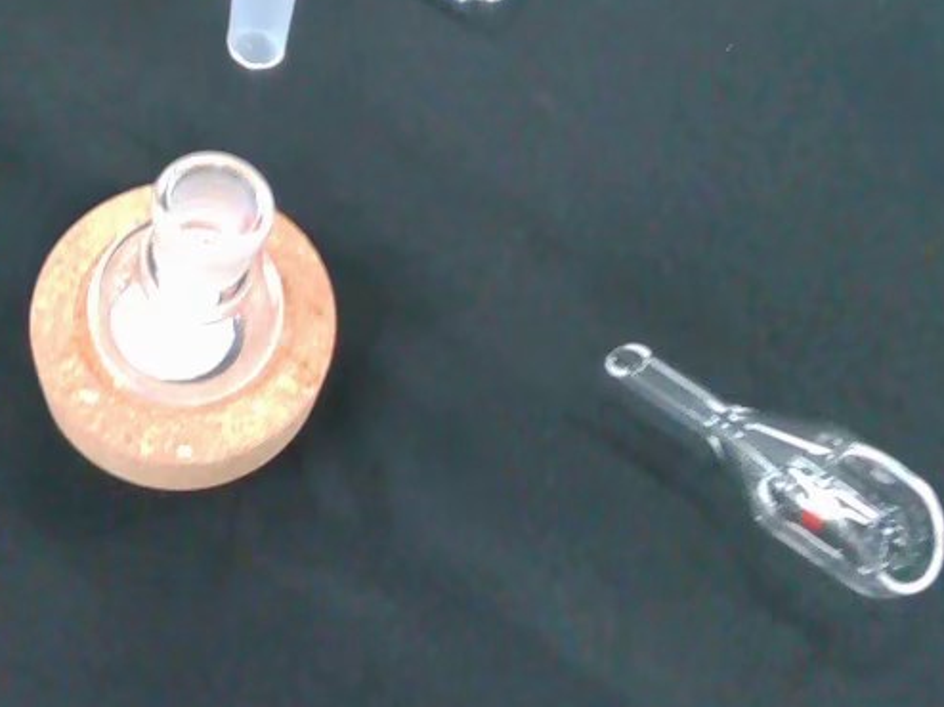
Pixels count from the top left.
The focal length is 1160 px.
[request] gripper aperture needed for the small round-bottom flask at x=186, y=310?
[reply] about 8.0 centimeters
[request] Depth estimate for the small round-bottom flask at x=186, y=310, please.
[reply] about 29.1 centimeters
